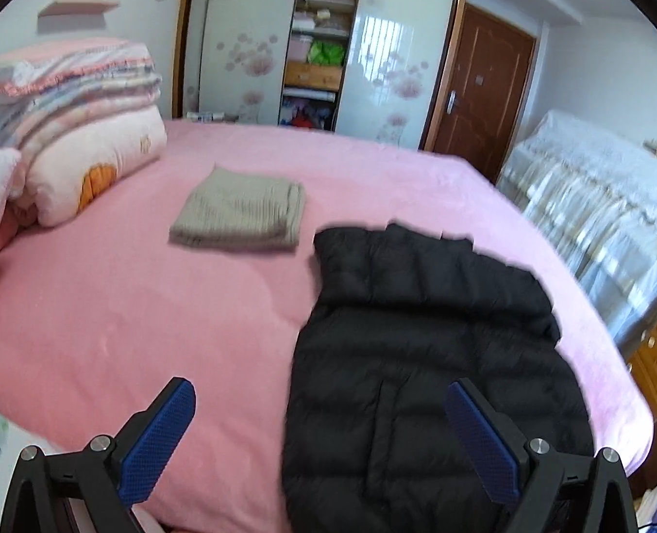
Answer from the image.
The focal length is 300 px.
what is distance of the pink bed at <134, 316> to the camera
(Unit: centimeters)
Approx. 38.2 centimeters
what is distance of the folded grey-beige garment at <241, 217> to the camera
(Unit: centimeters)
Approx. 56.9 centimeters
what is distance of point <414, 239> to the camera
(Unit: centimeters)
Approx. 51.6 centimeters
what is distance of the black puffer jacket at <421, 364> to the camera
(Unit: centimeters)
Approx. 35.9 centimeters
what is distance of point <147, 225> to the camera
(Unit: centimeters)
Approx. 58.7 centimeters
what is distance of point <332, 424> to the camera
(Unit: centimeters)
Approx. 27.8 centimeters
